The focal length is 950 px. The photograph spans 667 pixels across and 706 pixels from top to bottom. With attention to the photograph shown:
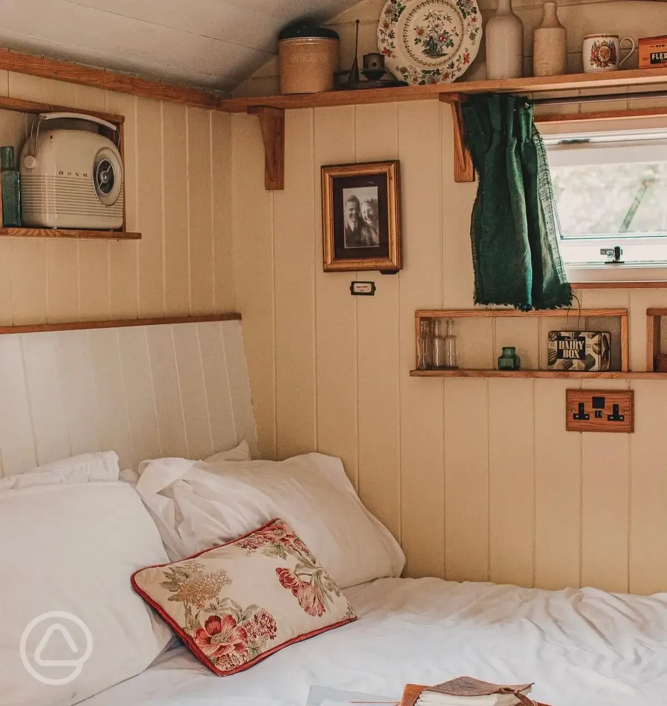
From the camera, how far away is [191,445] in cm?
292

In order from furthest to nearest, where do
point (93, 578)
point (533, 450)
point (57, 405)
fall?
point (533, 450) > point (57, 405) > point (93, 578)

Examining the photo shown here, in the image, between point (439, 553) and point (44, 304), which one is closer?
point (44, 304)

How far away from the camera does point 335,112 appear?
305 centimetres

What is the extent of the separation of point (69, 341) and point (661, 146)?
1772 mm

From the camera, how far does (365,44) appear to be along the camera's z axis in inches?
119

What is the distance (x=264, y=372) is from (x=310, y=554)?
88cm

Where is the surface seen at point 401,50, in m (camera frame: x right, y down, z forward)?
(0.21, -0.93, 2.89)

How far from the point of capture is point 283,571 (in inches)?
91.8

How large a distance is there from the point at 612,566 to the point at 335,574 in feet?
2.72

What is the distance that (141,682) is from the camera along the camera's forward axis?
2.01 metres

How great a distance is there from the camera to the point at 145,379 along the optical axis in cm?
277

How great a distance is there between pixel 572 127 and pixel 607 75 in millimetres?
226

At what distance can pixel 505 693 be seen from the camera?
1618mm

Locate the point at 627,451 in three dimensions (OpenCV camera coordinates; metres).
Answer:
(0.87, 0.29, 2.79)

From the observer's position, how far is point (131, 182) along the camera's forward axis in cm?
278

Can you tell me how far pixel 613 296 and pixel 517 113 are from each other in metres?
0.60

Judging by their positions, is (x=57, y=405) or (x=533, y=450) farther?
(x=533, y=450)

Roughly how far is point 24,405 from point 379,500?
1.22 metres

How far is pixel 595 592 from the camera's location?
2664mm

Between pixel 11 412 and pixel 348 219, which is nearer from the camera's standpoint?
pixel 11 412

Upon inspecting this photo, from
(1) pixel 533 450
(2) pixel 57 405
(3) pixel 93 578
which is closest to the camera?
(3) pixel 93 578

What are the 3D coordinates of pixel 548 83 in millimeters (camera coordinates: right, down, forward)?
(602, -755, 2648)
